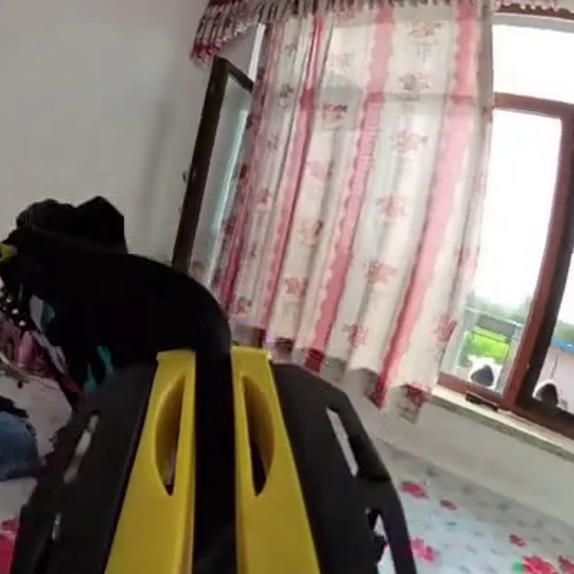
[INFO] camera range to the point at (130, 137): 2436 mm
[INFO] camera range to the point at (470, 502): 1529 mm
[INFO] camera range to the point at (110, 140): 2322 mm
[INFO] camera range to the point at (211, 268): 2474 mm
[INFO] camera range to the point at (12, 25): 1647 mm
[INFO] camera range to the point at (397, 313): 1887 mm
